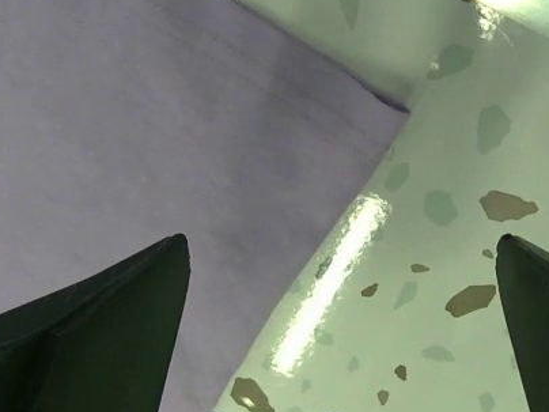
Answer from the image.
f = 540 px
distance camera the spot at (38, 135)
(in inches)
About 7.8in.
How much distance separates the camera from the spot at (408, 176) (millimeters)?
Approximately 184mm.
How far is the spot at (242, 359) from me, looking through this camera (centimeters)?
The camera is 23.4cm from the spot at (242, 359).
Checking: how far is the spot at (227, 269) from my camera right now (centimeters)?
21.3cm, roughly.
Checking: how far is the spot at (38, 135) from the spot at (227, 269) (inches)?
roughly 3.2in
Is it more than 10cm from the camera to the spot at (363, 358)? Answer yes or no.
yes
